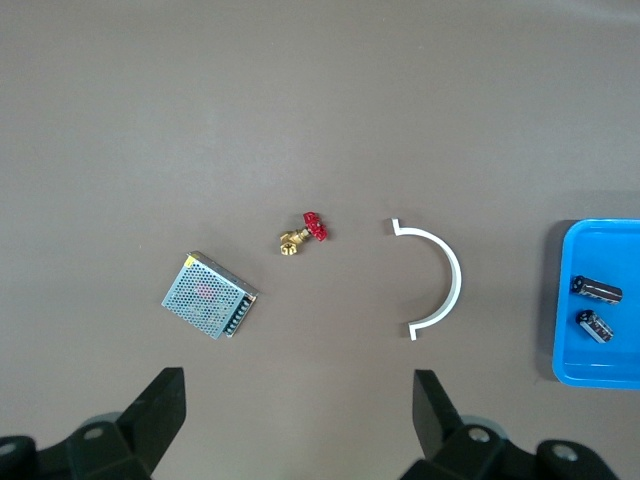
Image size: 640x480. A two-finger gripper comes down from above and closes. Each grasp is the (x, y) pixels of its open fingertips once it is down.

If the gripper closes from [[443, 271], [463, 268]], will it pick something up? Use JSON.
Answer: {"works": true}

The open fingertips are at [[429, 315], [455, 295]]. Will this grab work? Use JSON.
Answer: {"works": false, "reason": "too_narrow"}

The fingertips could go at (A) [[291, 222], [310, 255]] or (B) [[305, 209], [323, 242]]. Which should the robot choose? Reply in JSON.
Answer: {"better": "B", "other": "misses"}

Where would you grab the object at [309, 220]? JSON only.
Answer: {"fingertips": [[305, 231], [326, 218]]}

